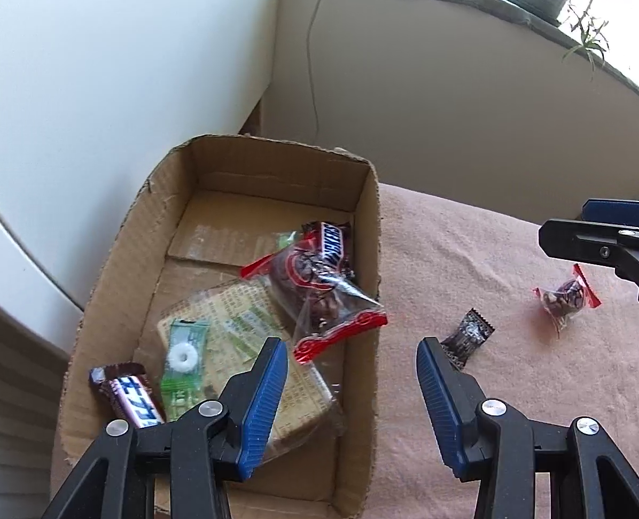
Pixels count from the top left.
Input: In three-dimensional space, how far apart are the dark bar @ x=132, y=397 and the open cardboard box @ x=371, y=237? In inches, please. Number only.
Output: 7.4
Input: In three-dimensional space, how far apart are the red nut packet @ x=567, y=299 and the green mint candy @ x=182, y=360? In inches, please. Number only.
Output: 12.6
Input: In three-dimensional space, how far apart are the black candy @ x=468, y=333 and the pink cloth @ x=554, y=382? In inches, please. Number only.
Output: 4.2
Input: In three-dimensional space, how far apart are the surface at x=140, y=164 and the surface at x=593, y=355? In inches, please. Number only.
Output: 19.4
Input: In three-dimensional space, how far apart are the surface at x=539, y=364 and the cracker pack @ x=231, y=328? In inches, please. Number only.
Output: 10.1
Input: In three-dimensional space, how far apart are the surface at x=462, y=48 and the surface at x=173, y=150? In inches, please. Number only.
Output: 22.5
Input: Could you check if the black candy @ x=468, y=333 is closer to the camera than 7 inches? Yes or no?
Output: no
